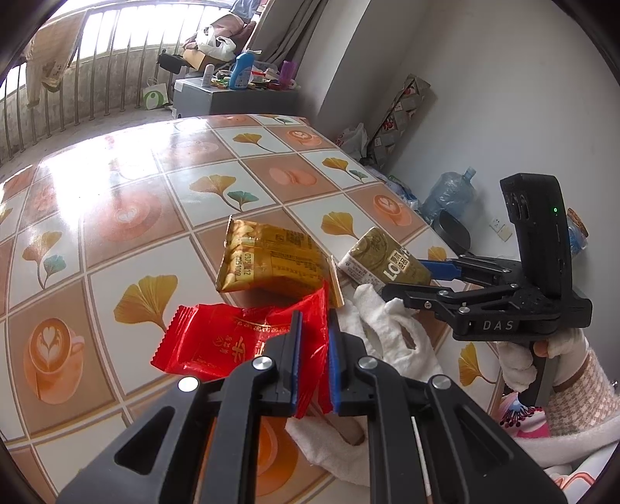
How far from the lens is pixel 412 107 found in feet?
3.80

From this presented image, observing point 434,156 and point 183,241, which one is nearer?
point 183,241

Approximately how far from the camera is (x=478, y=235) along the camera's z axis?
51.94 inches

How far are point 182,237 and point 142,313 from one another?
2.80 inches

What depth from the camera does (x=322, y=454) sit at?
3.99 inches

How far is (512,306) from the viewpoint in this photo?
106 millimetres

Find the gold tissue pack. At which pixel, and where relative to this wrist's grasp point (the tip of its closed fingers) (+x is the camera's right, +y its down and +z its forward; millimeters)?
(384, 260), offset (60, -35, 57)

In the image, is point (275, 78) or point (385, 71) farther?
point (385, 71)

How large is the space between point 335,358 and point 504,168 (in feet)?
5.38

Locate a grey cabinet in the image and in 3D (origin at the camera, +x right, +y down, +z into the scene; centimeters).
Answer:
(233, 97), at (-31.1, -65.8, 76.1)

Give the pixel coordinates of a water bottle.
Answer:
[450,194]

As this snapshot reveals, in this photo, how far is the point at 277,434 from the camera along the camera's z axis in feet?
0.35

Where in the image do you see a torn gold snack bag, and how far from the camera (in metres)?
(267, 260), 0.154 metres

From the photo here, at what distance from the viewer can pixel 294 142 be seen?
1.135 ft

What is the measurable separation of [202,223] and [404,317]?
17.8 cm

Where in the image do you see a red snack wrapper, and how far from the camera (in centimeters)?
(233, 341), 11.2 centimeters

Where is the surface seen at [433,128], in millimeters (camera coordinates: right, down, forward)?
(805, -865, 1229)

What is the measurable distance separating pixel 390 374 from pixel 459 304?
0.09m

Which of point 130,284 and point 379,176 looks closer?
point 130,284

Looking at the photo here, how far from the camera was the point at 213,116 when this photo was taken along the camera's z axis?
1.093 ft

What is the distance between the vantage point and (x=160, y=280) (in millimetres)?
141

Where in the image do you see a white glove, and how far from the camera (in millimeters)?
[391, 322], 163 millimeters

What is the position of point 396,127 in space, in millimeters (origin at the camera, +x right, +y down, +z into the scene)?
(549, -849, 1281)
